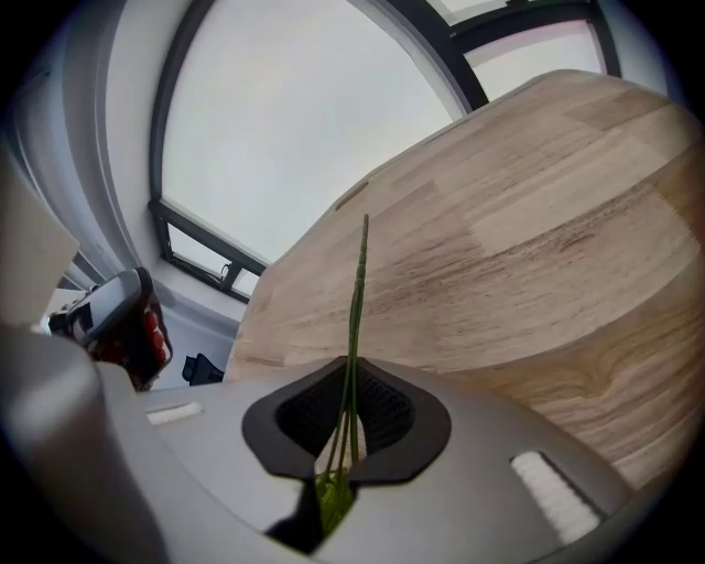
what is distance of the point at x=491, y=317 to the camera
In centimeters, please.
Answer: 9.2 centimeters
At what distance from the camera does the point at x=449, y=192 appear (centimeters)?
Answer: 17.3 centimeters
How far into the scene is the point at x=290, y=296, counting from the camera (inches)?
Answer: 14.5 inches
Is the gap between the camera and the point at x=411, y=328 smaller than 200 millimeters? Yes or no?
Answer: Yes
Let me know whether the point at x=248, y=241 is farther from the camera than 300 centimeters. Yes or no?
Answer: No
